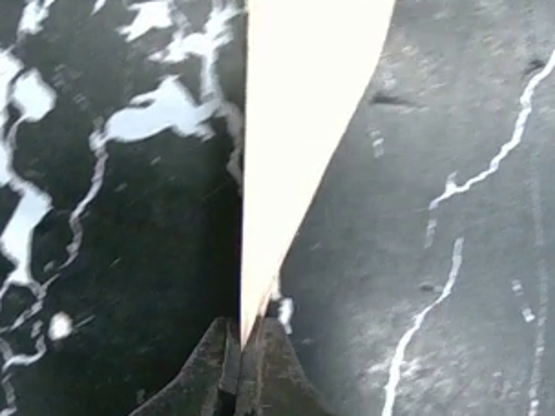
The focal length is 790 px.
Prompt: Please tell me the depth of the strap located at x=305, y=72 as seen from the camera. No need to be exact.
Response: Looks like 15 centimeters.

Prompt: Please tell me the depth of the spot at pixel x=417, y=121 as seen from the camera. No need to be exact.
Response: Looks like 15 centimeters.

Prompt: Please tell me the depth of the spot at pixel x=415, y=400 as seen from the camera. No need to be exact.
Response: Looks like 15 centimeters.

Prompt: Please tell me the depth of the spot at pixel x=440, y=325 as seen from the camera. No need to be exact.
Response: Looks like 15 centimeters.

Prompt: Please tell me the depth of the spot at pixel x=170, y=11 as seen from the camera. No need to be exact.
Response: Looks like 14 centimeters.

Prompt: Please tell me the depth of the spot at pixel x=17, y=115 as seen from the camera. No need to be exact.
Response: Looks like 15 centimeters.

